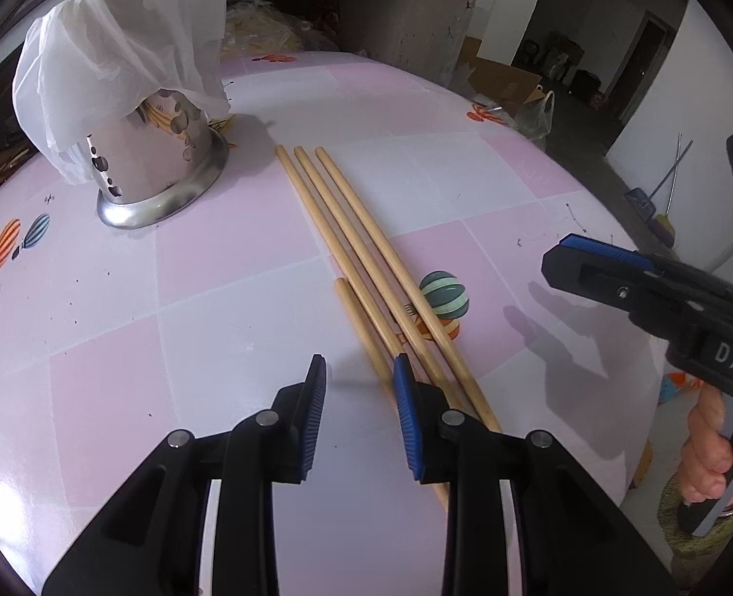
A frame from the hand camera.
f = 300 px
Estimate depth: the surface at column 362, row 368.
The depth of the surface at column 362, row 368 is 13.7 cm.
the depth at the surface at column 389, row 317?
Relative to the camera, the surface at column 389, row 317 sits at a depth of 15.1 cm.
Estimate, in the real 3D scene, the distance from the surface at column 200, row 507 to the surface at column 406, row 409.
In the real scene, the surface at column 200, row 507 and the surface at column 406, row 409 are separated by 6.9 cm, point to point.
